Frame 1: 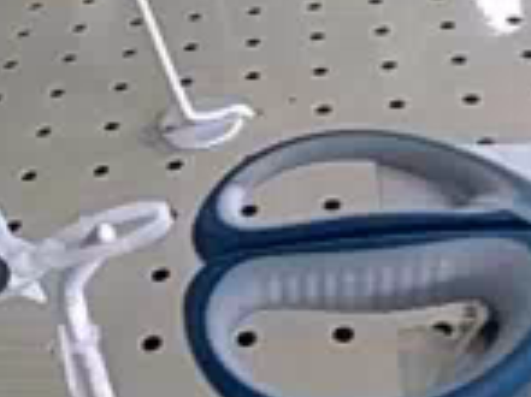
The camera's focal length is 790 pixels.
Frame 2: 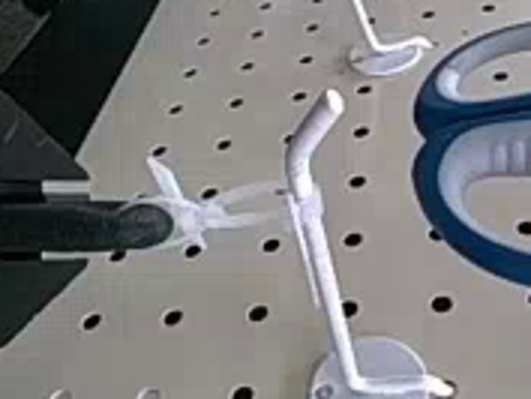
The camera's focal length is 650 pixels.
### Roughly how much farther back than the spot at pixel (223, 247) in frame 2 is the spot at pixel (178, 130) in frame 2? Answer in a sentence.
Behind the spot at pixel (223, 247) in frame 2, at a greater camera distance, sits the spot at pixel (178, 130) in frame 2, by 59 mm.

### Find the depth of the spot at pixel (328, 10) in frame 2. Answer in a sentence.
The image puts the spot at pixel (328, 10) in frame 2 at a depth of 341 mm.

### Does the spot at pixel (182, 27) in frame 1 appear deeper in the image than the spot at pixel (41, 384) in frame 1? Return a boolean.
True

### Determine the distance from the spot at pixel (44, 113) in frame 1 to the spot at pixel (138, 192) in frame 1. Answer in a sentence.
The estimated distance from the spot at pixel (138, 192) in frame 1 to the spot at pixel (44, 113) in frame 1 is 75 mm.

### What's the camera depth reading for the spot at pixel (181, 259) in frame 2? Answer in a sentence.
The spot at pixel (181, 259) in frame 2 appears at a camera distance of 237 mm.

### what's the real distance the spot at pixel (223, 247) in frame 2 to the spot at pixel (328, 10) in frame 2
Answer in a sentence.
The straight-line distance between the spot at pixel (223, 247) in frame 2 and the spot at pixel (328, 10) in frame 2 is 163 mm.

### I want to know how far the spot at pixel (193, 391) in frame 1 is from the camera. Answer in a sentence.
The image puts the spot at pixel (193, 391) in frame 1 at a depth of 222 mm.

